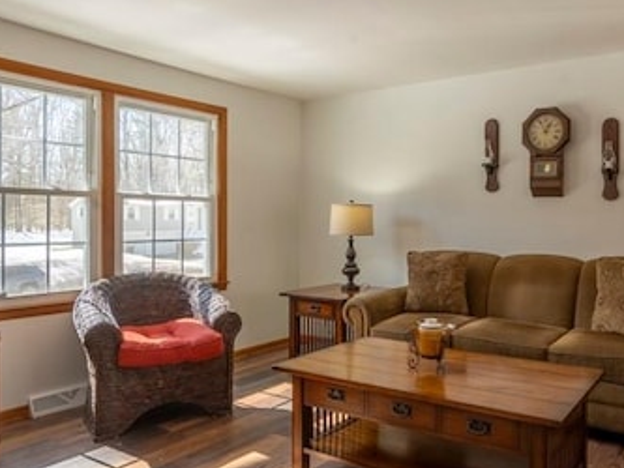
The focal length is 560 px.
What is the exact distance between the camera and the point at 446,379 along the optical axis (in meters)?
2.36

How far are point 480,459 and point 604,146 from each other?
7.84 ft

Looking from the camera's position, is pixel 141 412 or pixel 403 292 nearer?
pixel 141 412

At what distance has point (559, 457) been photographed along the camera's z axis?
84.0 inches

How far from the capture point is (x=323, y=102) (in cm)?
527

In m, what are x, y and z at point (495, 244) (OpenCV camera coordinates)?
(1.43, 0.08, 4.20)

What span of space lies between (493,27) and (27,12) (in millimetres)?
2635

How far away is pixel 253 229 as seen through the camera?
16.3 ft

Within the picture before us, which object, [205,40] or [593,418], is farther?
[205,40]

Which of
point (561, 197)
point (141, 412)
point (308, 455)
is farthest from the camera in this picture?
point (561, 197)

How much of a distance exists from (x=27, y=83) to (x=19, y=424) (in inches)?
79.0

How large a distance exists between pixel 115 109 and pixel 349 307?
2087 mm

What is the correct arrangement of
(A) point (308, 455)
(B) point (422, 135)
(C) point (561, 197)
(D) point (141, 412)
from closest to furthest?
(A) point (308, 455), (D) point (141, 412), (C) point (561, 197), (B) point (422, 135)

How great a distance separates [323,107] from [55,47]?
2.33 metres

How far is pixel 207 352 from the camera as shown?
3.33 m

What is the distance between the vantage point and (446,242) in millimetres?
4462

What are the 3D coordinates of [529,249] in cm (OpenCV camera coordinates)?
(163, 12, 403)

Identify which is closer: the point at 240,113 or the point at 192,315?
the point at 192,315

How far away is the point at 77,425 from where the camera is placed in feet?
11.2

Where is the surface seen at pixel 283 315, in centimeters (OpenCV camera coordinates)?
(-24, 74, 522)

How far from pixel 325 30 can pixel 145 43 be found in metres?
1.22

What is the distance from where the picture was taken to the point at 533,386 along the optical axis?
2212 mm

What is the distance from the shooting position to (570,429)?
2262 mm
